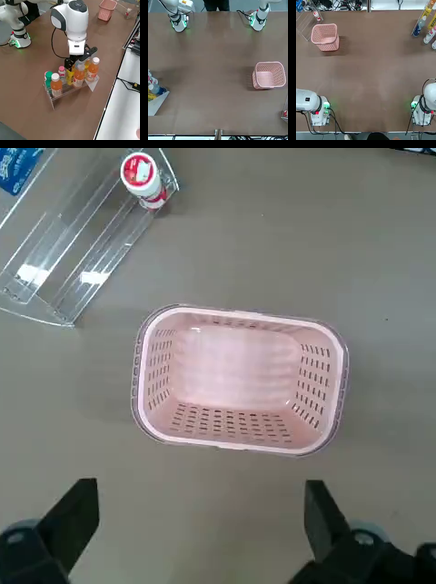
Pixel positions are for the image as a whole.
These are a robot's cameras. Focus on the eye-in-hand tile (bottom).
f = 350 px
[request] Determine the length of the pink basket located at [239, 380]. Measure in centimetres.
[reply] In real life, the pink basket located at [239, 380] is about 29.7 centimeters long.
[request] Tell me how wide the pink basket located at [239, 380] is. Measure in centimetres.
[reply] The real width of the pink basket located at [239, 380] is roughly 19.9 centimeters.
[request] How far does the pink basket located at [239, 380] sit from the small red-capped bottle located at [140, 174] (centimetres)?
[reply] The vector from the small red-capped bottle located at [140, 174] to the pink basket located at [239, 380] has a length of 37.3 centimeters.
[request] Give me the depth of the pink basket located at [239, 380]. Measure in centimetres.
[reply] The depth of the pink basket located at [239, 380] is 66.7 centimeters.
